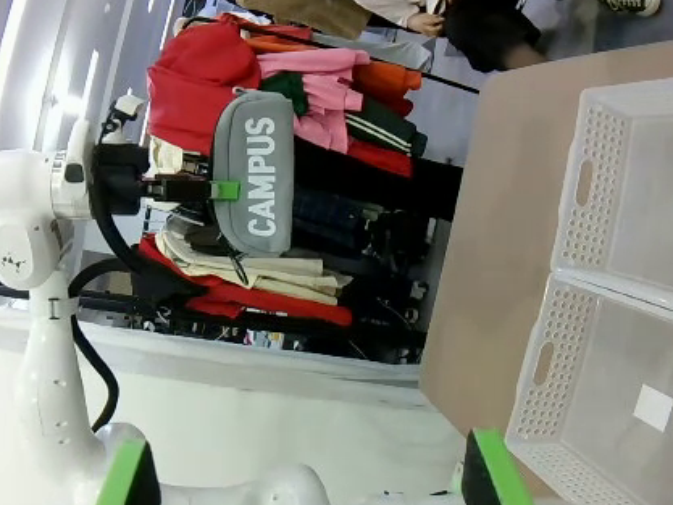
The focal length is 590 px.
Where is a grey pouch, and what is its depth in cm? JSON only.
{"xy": [252, 157], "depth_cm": 71.1}
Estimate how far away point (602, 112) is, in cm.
58.8
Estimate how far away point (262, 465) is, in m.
2.018
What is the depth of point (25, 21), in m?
2.898
